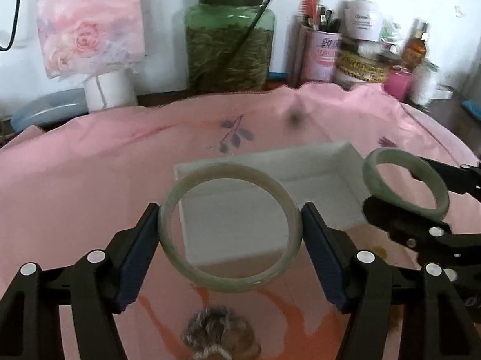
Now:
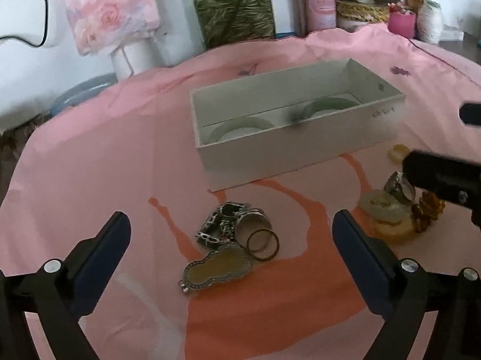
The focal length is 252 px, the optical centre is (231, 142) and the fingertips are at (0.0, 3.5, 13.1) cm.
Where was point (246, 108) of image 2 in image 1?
[229, 184]
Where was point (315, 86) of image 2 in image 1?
[305, 165]
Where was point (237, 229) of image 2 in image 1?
[223, 336]
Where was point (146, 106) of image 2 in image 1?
[119, 153]
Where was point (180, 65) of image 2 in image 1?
[159, 107]
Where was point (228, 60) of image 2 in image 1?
[214, 113]
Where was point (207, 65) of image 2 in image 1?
[191, 116]
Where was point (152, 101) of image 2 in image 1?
[126, 147]
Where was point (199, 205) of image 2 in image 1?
[183, 301]
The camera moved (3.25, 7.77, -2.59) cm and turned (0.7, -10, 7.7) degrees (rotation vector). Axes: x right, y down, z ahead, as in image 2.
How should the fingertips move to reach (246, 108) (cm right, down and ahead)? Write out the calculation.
Same point in image 1: (229, 184)
Lens distortion: small
Without the rotation = (229, 184) rotated by (-0.7, 10, -7.7) degrees = (279, 185)
Shift in y = 185 - 108 = 77 px
Pixels from centre = 185 - 142 = 43 px
Depth = (focal length × move down - pixels from centre × move ahead) / shift = (252 × 7.77 - 43 × (-2.59)) / 77 = (1958.04 - (-111.37)) / 77 = 2069.41 / 77 = 26.9 cm
Right of the camera = (x - centre x) × depth / focal length = (246 - 231) × 26.9 / 252 = 1.6 cm
Down from the camera = (y - centre y) × depth / focal length = (108 - 142) × 26.9 / 252 = -3.6 cm
Offset = (right, down, depth) - fingertips = (1.6, -3.6, 26.9) - (0.0, 3.5, 13.1) = (1.6, -7.1, 13.8) cm
Would the fingertips close on that exact spot? no
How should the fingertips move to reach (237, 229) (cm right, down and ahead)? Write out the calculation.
Same point in image 1: (223, 336)
Lens distortion: too large to triangulate
Estimated depth ≈ 15.8 cm
Right of the camera ≈ 0.4 cm
Down from the camera ≈ 5.7 cm
Offset = (right, down, depth) - fingertips = (0.4, 5.7, 15.8) - (0.0, 3.5, 13.1) = (0.4, 2.2, 2.7) cm
Would the fingertips close on that exact spot? no
